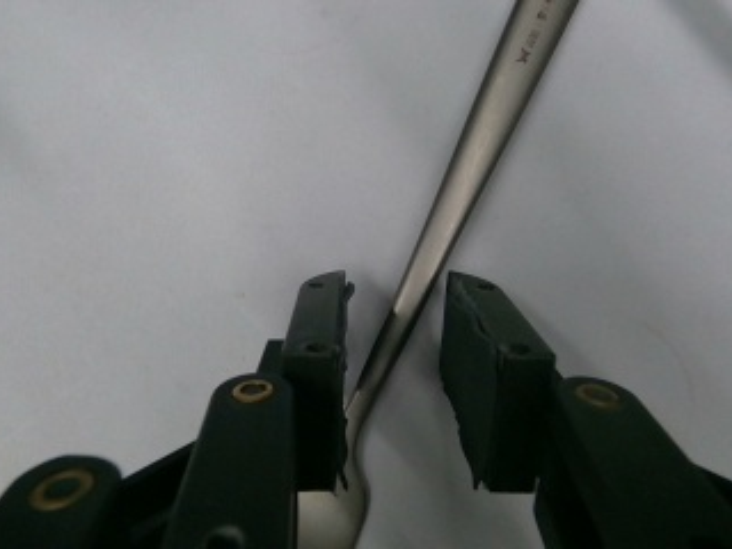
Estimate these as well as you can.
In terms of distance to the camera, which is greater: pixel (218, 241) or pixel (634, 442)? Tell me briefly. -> Pixel (218, 241) is more distant.
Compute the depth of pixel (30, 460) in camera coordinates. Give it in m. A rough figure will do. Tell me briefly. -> The camera is 0.11 m from pixel (30, 460).
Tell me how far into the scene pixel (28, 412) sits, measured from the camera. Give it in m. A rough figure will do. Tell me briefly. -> That's 0.11 m.
